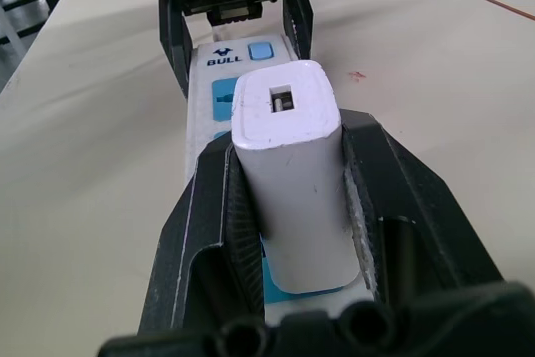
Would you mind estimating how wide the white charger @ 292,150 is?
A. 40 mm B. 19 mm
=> B.
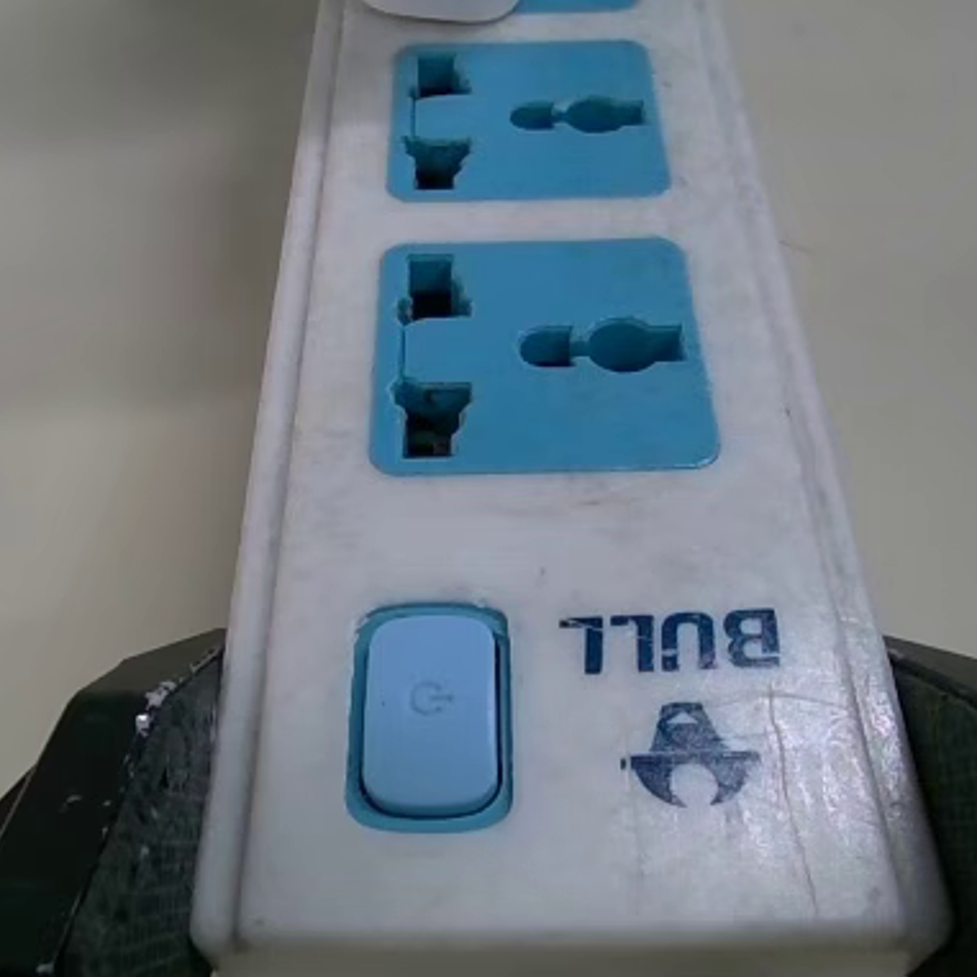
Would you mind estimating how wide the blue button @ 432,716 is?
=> 11 mm
